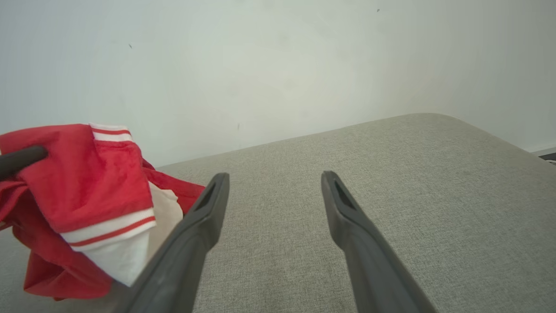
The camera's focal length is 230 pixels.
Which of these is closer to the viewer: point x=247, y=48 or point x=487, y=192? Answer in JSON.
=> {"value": "point x=487, y=192"}
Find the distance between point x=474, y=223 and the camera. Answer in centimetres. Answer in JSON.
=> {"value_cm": 21.0}
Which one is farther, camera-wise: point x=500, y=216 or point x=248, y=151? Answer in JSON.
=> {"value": "point x=248, y=151"}
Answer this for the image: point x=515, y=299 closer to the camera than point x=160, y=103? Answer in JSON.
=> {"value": true}
